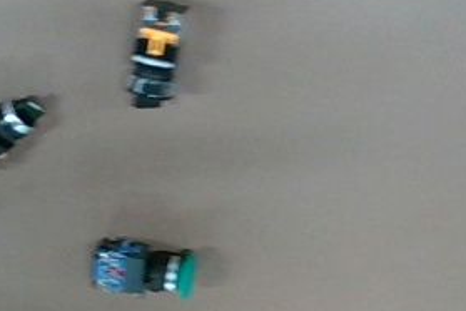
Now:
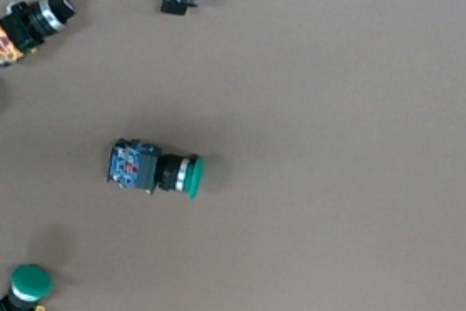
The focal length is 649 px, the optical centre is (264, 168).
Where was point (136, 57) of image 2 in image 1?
[113, 153]
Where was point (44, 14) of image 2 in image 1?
[7, 119]
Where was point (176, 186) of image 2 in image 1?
[166, 287]
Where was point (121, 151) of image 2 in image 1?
[104, 255]
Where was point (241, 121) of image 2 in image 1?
[232, 211]
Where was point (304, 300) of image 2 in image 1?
out of view
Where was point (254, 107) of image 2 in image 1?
[245, 196]
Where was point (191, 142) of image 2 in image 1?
[180, 237]
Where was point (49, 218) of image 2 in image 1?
out of view
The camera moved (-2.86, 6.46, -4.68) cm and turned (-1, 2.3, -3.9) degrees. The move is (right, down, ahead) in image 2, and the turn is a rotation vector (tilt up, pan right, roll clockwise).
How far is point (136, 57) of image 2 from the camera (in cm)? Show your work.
Same point in image 1: (113, 153)
Lens distortion: small
With the camera's turn undone = (113, 153) rotated by (1, -2.3, 3.9) degrees = (87, 130)
Disparity in y = 130 - 57 = 73 px
Pixels from centre = 130 - 168 = -38 px
Depth = (focal length * move down - pixels from centre * move ahead) / disparity = (649 * 6.46 - (-38) * (-4.68)) / 73 = (4192.54 - 177.84) / 73 = 4014.7 / 73 = 55.0 cm
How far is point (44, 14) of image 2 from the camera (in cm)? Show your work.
Same point in image 1: (7, 119)
Lens distortion: small
With the camera's turn undone = (7, 119) rotated by (1, -2.3, 3.9) degrees = (-20, 88)
Disparity in y = 88 - 14 = 74 px
Pixels from centre = 88 - 168 = -80 px
Depth = (focal length * move down - pixels from centre * move ahead) / disparity = (649 * 6.46 - (-80) * (-4.68)) / 74 = (4192.54 - 374.4) / 74 = 3818.14 / 74 = 51.6 cm
